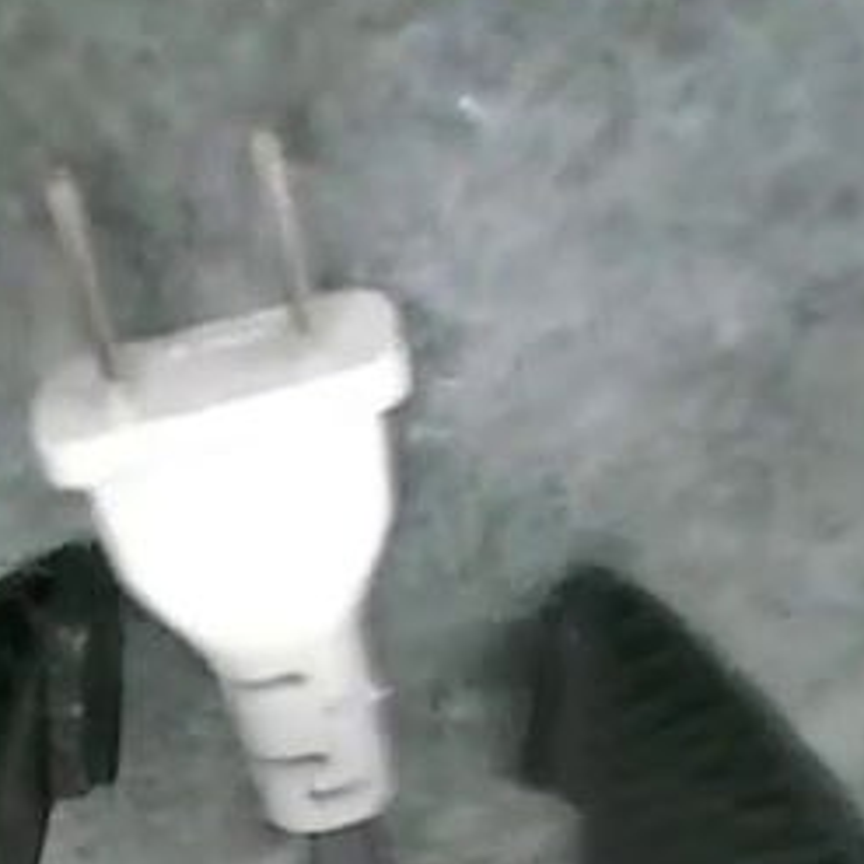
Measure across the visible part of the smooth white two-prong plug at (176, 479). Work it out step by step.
Actual span: about 2.5 cm
Opposite edges: (48, 474), (390, 489)
Span in the image = sqrt((390 - 48)^2 + (489 - 474)^2) = 342 px
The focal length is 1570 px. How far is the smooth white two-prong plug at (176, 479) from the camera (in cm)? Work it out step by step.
Distance from the camera = focal length * actual span / span in the image = 1570 * 2.5 / 342 = 11.5 cm
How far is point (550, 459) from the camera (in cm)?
11.9
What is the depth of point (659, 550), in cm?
12.2
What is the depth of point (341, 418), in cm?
11.0
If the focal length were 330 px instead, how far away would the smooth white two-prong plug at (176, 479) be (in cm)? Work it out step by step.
Distance from the camera = focal length * actual span / span in the image = 330 * 2.5 / 342 = 2.4 cm
